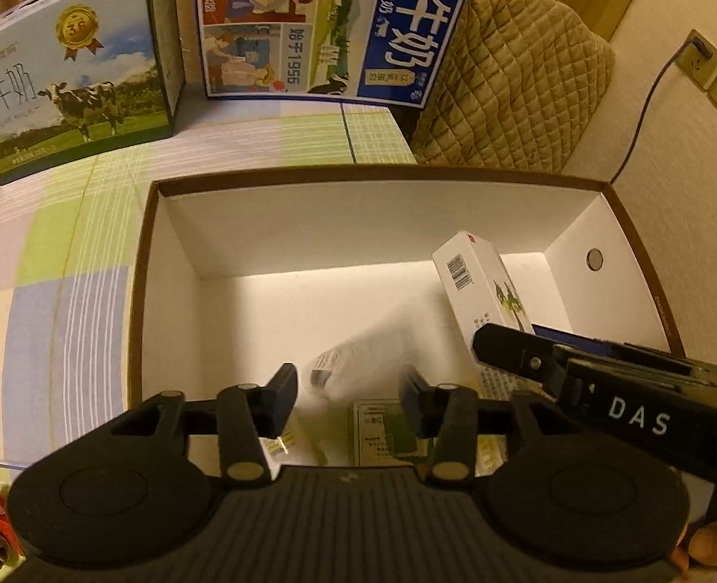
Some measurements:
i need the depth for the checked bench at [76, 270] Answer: About 24.1 centimeters
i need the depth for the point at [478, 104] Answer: About 44.4 centimeters
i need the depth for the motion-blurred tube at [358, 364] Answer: About 25.6 centimeters
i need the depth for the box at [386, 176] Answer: About 19.5 centimeters
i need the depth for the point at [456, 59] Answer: About 38.0 centimeters
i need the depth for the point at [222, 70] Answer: About 31.8 centimeters
